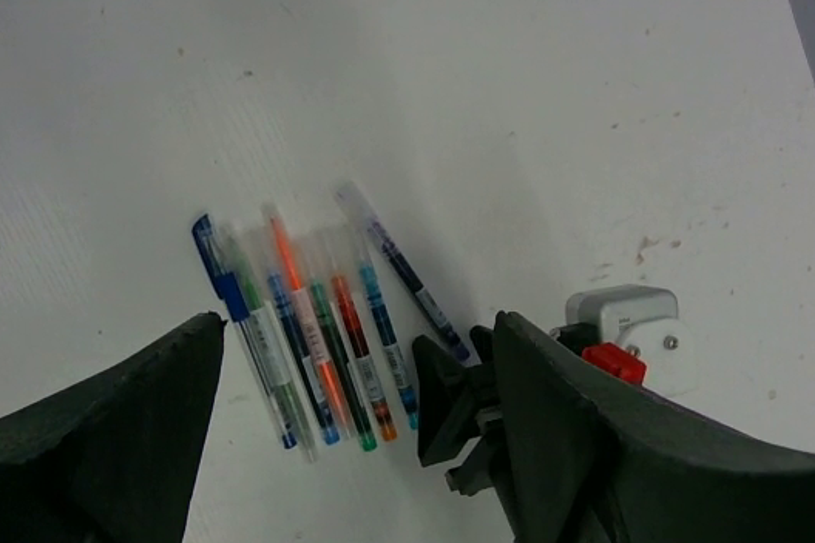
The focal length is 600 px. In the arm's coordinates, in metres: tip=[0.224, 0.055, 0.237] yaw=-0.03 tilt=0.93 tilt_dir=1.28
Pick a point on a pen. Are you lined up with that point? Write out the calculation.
Pen: pixel (283, 244)
Where the gripper would land if lowered straight down: (259, 291)
Gap right in the image ≈ 0.014 m
Gap up in the image ≈ 0.028 m
Image right, in the arm's axes = (cos(yaw), sin(yaw)) = (cos(-0.03), sin(-0.03)) = (1.000, -0.030)
Image up, in the arm's axes = (-sin(yaw), cos(yaw)) = (0.030, 1.000)
Move = gap right · image right + gap up · image up = 0.014 · (1.000, -0.030) + 0.028 · (0.030, 1.000) = (0.015, 0.028) m
Goal = tip + move = (0.224, 0.055) + (0.015, 0.028) = (0.239, 0.083) m
Distance to move = √(0.015² + 0.028²) = 0.032 m
Lined up (within 0.02 m)? 0.032 ≥ 0.02, so no
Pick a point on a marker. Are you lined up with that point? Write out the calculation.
Marker: pixel (351, 199)
Where the gripper would land if lowered straight down: (259, 291)
Gap right in the image ≈ 0.057 m
Gap up in the image ≈ 0.057 m
Image right, in the arm's axes = (cos(yaw), sin(yaw)) = (cos(-0.03), sin(-0.03)) = (1.000, -0.030)
Image up, in the arm's axes = (-sin(yaw), cos(yaw)) = (0.030, 1.000)
Move = gap right · image right + gap up · image up = 0.057 · (1.000, -0.030) + 0.057 · (0.030, 1.000) = (0.059, 0.055) m
Goal = tip + move = (0.224, 0.055) + (0.059, 0.055) = (0.283, 0.110) m
Distance to move = √(0.059² + 0.055²) = 0.081 m
Lined up (within 0.02 m)? 0.081 ≥ 0.02, so no
